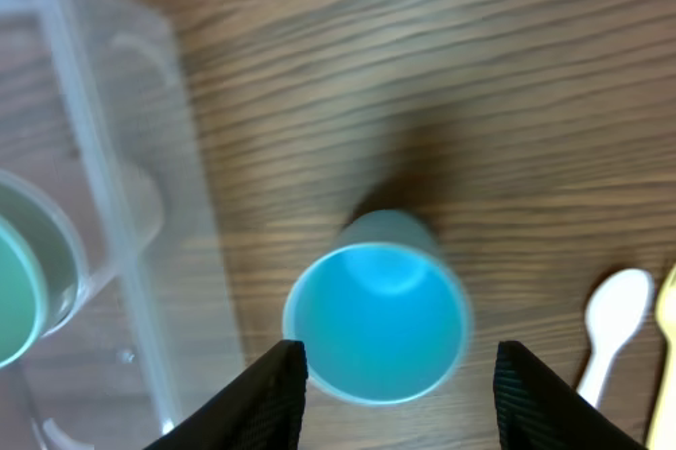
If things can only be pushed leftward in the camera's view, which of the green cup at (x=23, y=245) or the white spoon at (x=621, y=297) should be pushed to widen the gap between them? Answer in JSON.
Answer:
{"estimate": "the green cup"}
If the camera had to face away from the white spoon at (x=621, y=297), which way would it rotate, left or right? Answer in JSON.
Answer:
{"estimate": "left"}
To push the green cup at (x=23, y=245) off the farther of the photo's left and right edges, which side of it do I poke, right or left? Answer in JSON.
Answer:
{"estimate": "left"}
